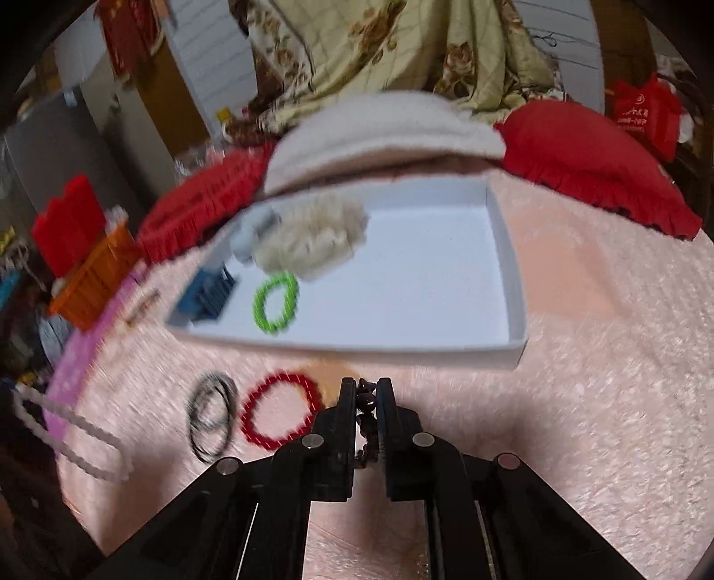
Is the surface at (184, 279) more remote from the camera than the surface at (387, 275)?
yes
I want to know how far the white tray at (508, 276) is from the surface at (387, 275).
10.5 centimetres
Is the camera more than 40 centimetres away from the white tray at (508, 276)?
no
